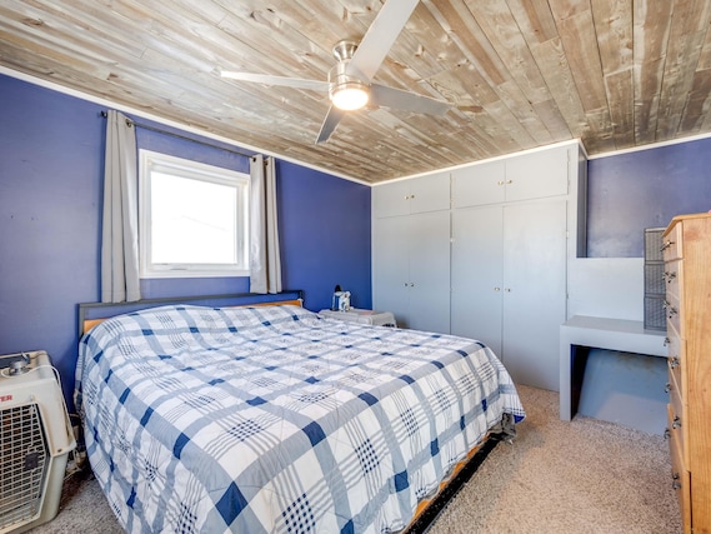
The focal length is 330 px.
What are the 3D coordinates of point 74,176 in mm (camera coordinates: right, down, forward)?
(-1956, -625, 2288)

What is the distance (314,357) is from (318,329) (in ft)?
2.72

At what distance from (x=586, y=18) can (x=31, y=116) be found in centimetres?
324

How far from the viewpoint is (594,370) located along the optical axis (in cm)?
281

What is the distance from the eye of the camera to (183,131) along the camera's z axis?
9.33 ft

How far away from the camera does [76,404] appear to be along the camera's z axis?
220 cm

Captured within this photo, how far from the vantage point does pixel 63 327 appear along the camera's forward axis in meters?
2.23

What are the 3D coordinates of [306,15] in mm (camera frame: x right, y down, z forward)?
(-232, -1188, 1577)

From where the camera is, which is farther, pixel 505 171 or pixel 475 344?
pixel 505 171

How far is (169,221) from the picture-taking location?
112 inches

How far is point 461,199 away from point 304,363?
2.91 metres

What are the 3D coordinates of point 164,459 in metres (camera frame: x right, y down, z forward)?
(-0.64, 0.64, 1.10)

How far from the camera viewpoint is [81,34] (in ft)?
5.57

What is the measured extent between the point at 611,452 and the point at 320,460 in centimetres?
221

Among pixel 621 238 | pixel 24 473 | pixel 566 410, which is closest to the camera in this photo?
pixel 24 473

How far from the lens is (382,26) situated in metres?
1.39

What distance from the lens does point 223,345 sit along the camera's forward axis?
2.31m

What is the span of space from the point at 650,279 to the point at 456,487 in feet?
6.46

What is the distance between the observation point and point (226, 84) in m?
2.16

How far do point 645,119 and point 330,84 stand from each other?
270cm

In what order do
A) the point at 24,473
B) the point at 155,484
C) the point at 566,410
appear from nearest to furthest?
the point at 155,484 < the point at 24,473 < the point at 566,410

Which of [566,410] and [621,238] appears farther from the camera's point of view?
[621,238]

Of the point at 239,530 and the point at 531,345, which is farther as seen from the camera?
the point at 531,345
